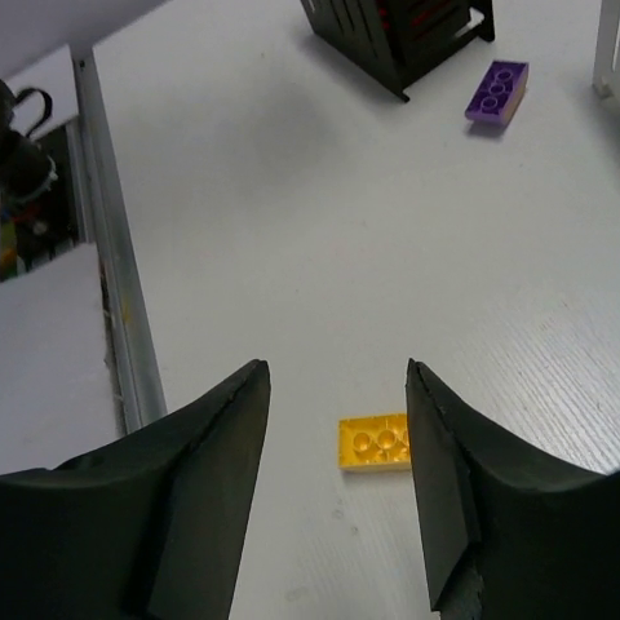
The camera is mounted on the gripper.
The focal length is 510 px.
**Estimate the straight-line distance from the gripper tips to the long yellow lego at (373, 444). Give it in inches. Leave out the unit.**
7.0

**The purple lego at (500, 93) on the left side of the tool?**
no

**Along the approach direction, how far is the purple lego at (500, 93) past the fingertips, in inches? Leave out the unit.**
12.9

